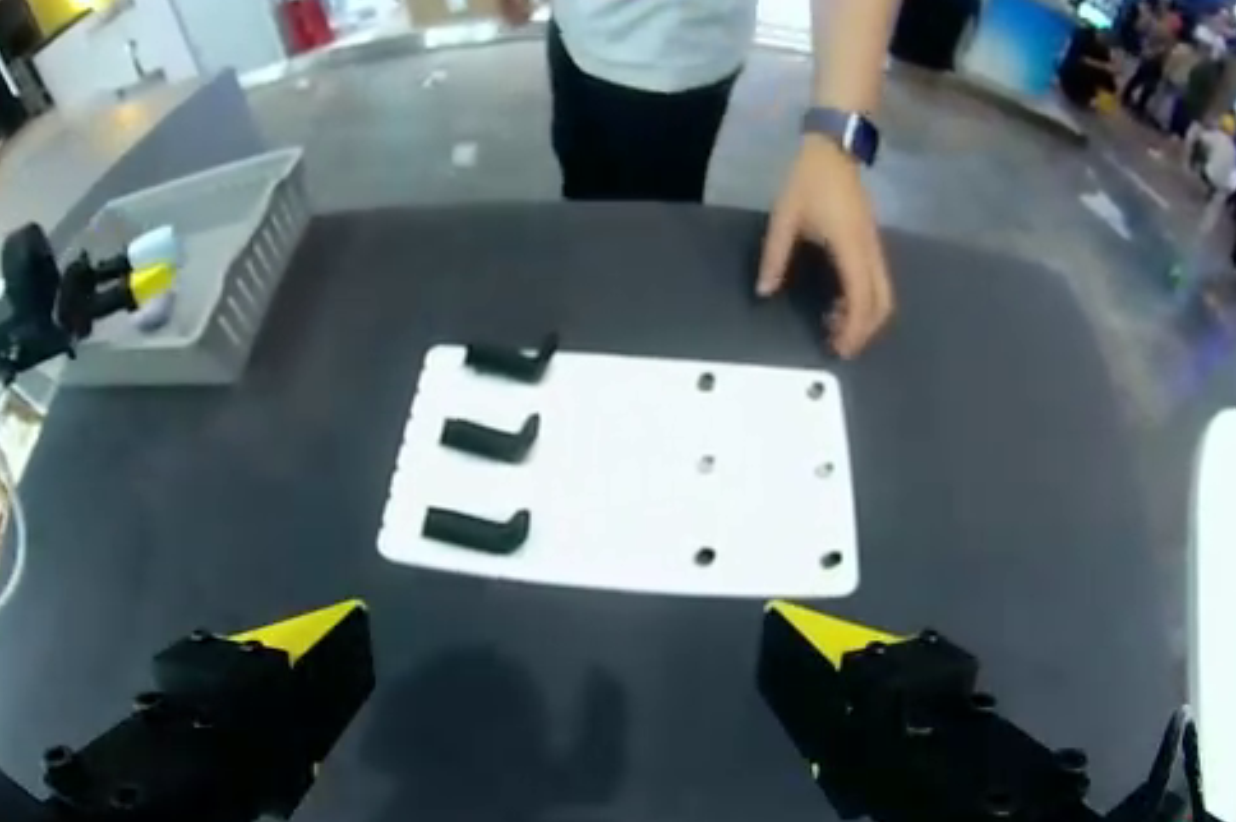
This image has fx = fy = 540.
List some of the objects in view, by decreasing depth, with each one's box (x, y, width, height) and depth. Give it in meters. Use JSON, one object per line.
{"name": "gray plastic basket", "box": [61, 148, 251, 237], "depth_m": 0.488}
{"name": "black plastic hook", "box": [465, 332, 94, 53], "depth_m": 0.350}
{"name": "white perforated board", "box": [378, 345, 480, 252], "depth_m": 0.333}
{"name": "smartwatch", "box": [802, 107, 79, 59], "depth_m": 0.329}
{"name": "black plastic hook", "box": [439, 414, 102, 51], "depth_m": 0.323}
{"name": "black plastic hook", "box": [421, 508, 110, 46], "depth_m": 0.296}

